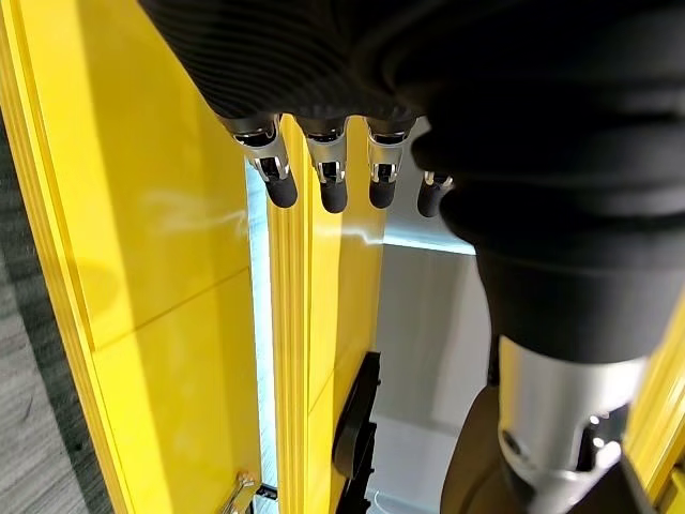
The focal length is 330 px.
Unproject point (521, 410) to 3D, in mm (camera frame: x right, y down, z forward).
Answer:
(38, 30, 75)

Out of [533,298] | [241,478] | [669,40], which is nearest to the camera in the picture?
[669,40]

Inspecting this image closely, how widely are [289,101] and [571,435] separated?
101mm

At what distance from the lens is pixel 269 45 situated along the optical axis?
6.9cm

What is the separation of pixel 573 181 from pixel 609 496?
11.1 centimetres

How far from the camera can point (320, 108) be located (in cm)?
8.8

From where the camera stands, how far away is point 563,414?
68 millimetres

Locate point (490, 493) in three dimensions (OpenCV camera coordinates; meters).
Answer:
(0.046, 0.071, 0.110)

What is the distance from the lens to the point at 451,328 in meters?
0.928

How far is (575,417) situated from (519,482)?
2.9 centimetres

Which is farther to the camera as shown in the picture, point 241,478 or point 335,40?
point 241,478

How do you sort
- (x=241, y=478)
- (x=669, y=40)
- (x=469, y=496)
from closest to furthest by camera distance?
(x=669, y=40)
(x=469, y=496)
(x=241, y=478)

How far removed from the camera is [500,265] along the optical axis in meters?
0.061

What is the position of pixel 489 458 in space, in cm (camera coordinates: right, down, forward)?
(4.7, 6.2, 11.4)

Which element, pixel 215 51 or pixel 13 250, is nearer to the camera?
pixel 215 51

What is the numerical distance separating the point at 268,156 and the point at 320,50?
83 millimetres

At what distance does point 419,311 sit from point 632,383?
894 millimetres

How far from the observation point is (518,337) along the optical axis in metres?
0.067

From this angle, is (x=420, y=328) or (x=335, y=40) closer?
(x=335, y=40)

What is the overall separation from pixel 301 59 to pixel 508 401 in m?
0.088

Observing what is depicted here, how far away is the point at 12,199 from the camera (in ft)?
1.616

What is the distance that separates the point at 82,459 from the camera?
619 millimetres

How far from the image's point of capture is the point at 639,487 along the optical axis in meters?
0.111
